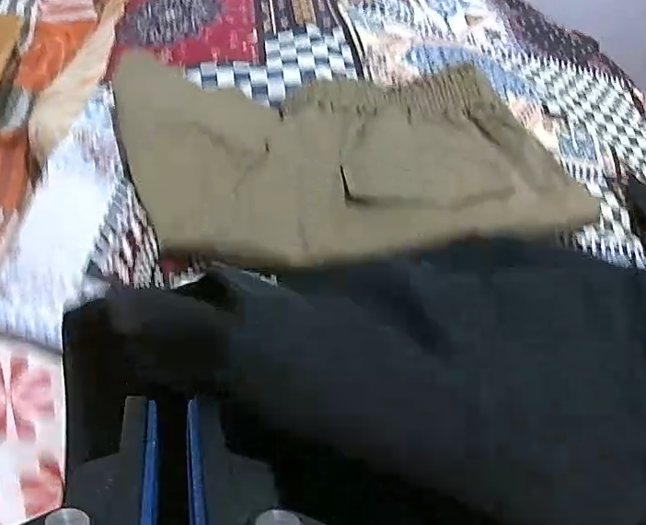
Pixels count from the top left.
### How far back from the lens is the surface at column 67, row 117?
45.6 cm

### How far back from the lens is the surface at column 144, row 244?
30.9 cm

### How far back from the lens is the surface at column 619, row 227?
45.1 cm

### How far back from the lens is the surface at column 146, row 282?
29.7 cm

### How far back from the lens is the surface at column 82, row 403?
21.8 cm

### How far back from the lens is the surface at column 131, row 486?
8.4 cm

